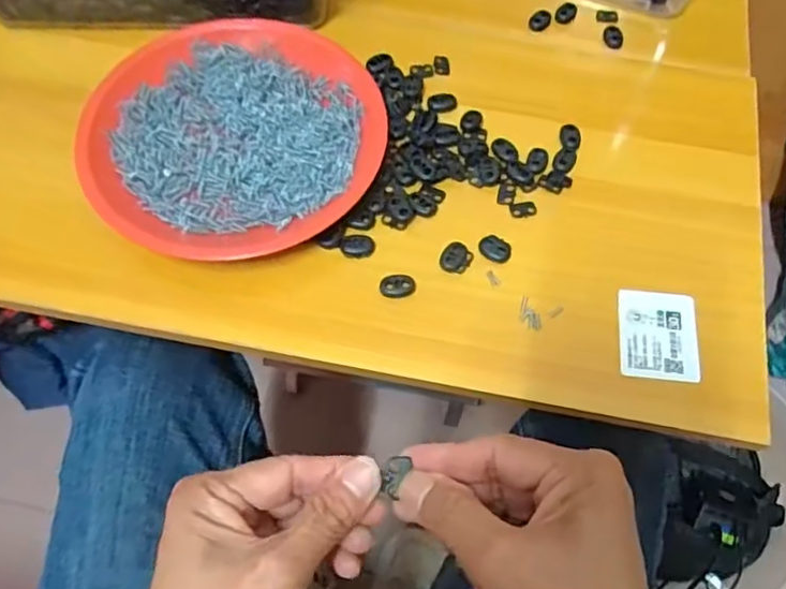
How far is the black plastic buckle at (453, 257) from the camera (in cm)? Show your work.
Edges: (439, 258), (473, 258)
Real span ~ 2.2 cm
Span in pixels = 473 - 439 = 34 px
Focal length ~ 630 px
Depth = focal length * real span / span in pixels = 630 * 2.2 / 34 = 40.8 cm
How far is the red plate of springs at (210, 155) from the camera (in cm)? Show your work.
Edges: (75, 139), (387, 139)
Real span ~ 21.4 cm
Span in pixels = 387 - 75 = 312 px
Depth = focal length * real span / span in pixels = 630 * 21.4 / 312 = 43.2 cm
